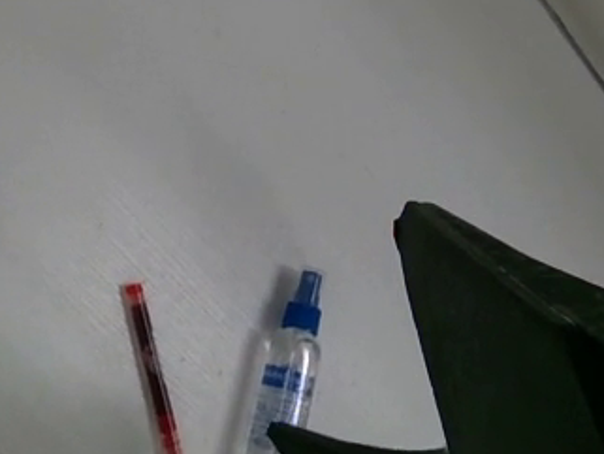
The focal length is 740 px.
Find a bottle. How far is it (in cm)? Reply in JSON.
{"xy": [290, 366], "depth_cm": 43.9}
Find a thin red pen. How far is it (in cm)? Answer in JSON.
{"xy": [132, 291], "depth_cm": 42.0}
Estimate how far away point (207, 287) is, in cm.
44.7
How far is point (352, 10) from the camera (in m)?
0.547
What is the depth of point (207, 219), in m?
0.456
